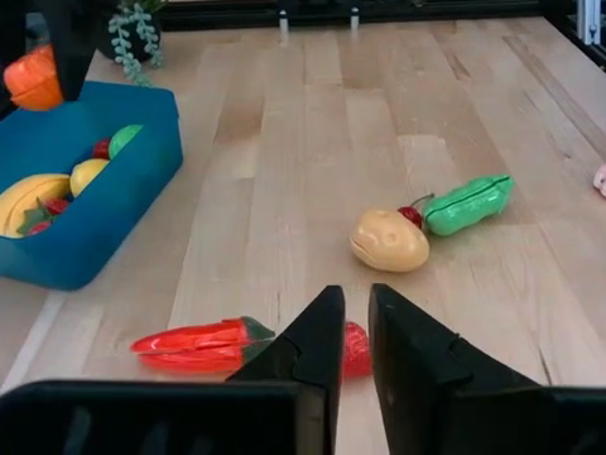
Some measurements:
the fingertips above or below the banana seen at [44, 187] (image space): below
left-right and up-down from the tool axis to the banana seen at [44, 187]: 0.236 m left, 0.024 m down
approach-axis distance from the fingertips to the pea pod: 0.194 m
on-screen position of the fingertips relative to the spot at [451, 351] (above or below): above
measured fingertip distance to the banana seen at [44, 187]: 0.329 m
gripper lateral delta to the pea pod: 0.090 m right
